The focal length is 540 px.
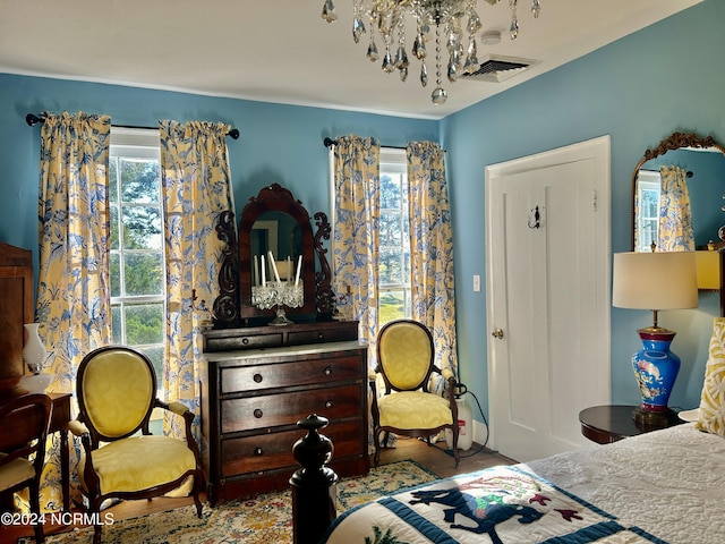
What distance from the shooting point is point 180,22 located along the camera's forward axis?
104 inches

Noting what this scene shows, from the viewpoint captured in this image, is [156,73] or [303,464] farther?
[156,73]

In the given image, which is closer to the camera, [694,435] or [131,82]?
[694,435]

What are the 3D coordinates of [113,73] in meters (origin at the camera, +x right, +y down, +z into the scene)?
(-1.52, -1.22, 3.33)

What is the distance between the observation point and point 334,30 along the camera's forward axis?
2775mm

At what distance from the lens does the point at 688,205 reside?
261 centimetres

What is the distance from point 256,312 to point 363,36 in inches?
74.0

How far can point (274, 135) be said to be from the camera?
3.99 m

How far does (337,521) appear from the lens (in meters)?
1.49

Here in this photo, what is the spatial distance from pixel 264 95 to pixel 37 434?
8.33ft

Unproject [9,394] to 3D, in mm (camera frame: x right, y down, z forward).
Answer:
(-1845, 643, 2844)

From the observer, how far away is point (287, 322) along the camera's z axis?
372 centimetres

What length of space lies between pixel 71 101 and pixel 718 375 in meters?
3.76

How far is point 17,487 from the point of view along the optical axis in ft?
8.80

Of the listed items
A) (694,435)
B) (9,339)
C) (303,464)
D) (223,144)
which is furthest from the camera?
(223,144)

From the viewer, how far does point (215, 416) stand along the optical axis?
3.23m

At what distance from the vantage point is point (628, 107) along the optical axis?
294cm

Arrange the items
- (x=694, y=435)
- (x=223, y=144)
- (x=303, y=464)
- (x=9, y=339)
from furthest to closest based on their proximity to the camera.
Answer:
(x=223, y=144) → (x=9, y=339) → (x=694, y=435) → (x=303, y=464)

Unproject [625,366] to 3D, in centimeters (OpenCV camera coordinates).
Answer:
(146, 52, 301)

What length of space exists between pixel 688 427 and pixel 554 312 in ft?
4.75

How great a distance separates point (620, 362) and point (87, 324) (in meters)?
3.17

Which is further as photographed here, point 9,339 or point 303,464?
point 9,339

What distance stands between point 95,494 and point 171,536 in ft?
1.54
